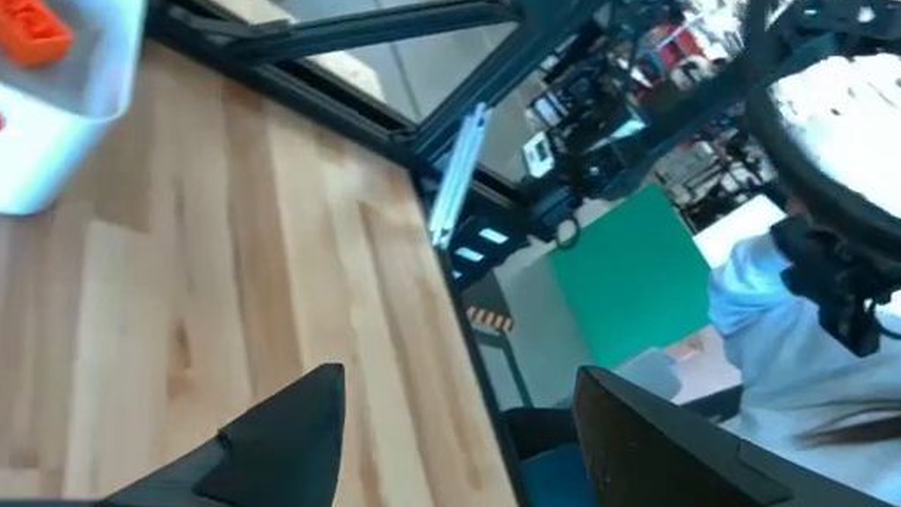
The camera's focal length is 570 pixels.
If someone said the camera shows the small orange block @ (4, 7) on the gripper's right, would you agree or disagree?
disagree
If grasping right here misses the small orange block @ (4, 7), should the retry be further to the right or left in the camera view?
left
